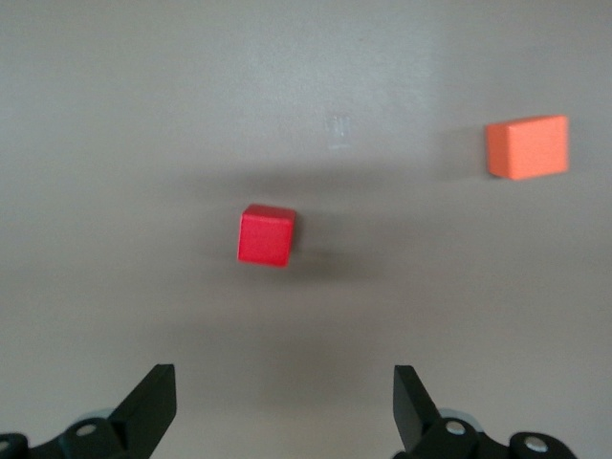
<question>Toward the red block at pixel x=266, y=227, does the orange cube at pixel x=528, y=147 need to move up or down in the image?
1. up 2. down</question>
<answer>2</answer>
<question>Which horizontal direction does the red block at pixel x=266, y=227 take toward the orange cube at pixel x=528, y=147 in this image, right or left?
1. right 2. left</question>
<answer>1</answer>
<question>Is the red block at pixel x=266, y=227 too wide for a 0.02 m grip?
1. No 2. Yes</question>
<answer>2</answer>
